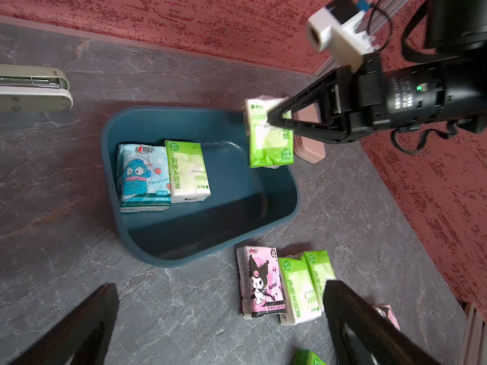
Lining my fingers up with the pink cartoon packet seen at (257, 259) takes a sideways move of 2 inches right.
